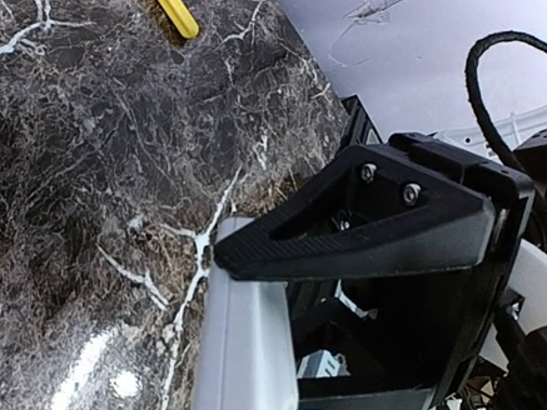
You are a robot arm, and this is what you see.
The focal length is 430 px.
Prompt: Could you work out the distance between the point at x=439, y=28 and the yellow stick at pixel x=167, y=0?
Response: 45.3 cm

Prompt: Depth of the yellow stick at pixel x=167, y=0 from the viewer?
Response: 37.9 cm

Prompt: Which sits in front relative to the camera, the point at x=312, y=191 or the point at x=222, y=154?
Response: The point at x=312, y=191

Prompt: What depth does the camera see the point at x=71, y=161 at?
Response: 27.2 cm

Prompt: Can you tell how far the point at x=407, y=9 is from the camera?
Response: 62.1 cm

